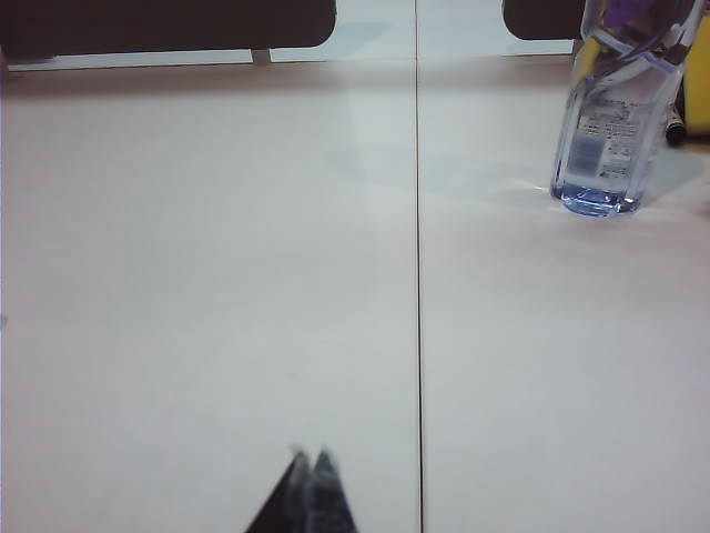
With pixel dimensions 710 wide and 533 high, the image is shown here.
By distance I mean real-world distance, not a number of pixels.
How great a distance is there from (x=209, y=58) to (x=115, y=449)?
0.575 metres

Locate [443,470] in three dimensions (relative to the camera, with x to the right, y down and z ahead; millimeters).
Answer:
(34, 86, 213)

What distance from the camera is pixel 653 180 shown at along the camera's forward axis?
0.389 m

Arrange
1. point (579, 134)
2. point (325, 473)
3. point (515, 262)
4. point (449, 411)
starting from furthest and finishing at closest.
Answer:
point (579, 134), point (515, 262), point (449, 411), point (325, 473)

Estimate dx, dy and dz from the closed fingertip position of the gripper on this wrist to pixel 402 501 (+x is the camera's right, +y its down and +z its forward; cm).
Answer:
(2.5, 5.8, 10.8)

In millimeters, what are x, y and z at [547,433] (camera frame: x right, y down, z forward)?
(82, 75, 224)

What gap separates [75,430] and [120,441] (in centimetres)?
2.5

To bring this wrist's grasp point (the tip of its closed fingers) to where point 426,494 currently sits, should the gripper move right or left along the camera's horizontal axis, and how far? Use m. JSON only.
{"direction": "right", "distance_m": 0.035}

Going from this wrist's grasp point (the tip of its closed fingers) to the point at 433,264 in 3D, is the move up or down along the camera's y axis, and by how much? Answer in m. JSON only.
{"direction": "up", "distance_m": 0.037}

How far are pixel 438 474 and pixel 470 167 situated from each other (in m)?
0.273

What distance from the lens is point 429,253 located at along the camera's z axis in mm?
329

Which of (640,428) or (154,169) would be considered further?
(154,169)

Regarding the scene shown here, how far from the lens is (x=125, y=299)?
0.309 metres

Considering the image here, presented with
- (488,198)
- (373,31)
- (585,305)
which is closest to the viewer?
(585,305)

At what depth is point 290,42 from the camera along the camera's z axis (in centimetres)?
62.6

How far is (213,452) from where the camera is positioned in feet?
0.738

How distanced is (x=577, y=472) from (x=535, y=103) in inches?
15.79

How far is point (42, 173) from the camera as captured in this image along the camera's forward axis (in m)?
0.445

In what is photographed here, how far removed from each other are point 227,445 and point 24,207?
11.76 inches

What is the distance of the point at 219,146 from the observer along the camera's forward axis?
0.473 metres

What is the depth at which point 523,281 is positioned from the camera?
0.305 m

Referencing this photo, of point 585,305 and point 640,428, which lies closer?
point 640,428

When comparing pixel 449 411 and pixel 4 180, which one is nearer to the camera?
pixel 449 411

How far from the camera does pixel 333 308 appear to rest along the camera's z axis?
294 mm

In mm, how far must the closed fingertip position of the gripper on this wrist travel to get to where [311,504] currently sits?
122

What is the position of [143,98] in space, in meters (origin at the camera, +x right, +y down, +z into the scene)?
(-0.248, -0.190, 0.579)

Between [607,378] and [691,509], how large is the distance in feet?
0.215
